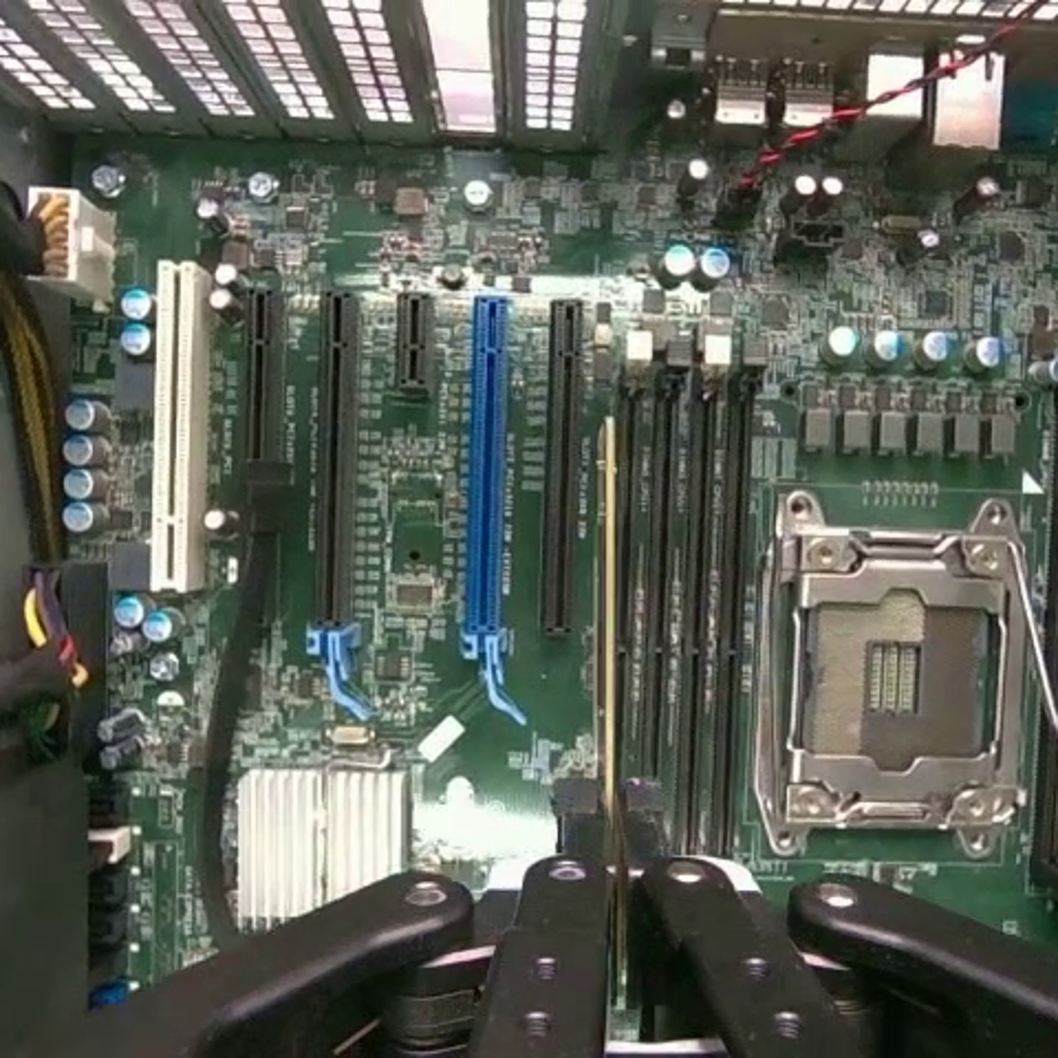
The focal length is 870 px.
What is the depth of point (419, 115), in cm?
22.0
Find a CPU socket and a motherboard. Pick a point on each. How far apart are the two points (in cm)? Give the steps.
CPU socket: at (893, 633), depth ~ 24.2 cm
Motherboard: at (677, 486), depth ~ 24.0 cm
Offset across the image ~ 7.4 cm
Depth offset = 24.2 - 24.0 = 0.2 cm
Straight-line distance = sqrt(offset across the image**2 + depth offset**2) = sqrt(7.4**2 + 0.2**2) = 7.4 cm
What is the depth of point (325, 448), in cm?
23.2
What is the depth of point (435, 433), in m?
0.239
